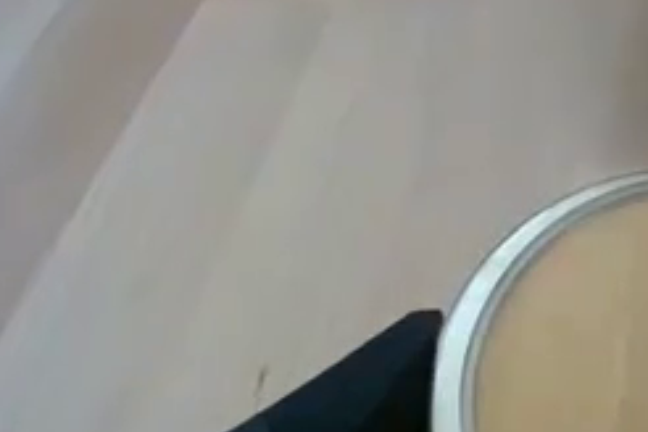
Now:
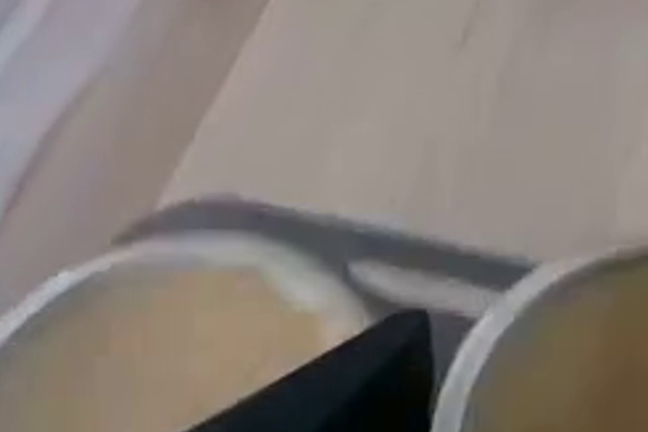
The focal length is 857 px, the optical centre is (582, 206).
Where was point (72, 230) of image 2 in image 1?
out of view
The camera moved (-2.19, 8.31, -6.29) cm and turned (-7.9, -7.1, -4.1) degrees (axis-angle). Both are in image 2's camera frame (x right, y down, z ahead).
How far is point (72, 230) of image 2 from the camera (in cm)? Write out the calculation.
Match in image 1: out of view, so can't triangulate
Estimated depth: about 26.6 cm
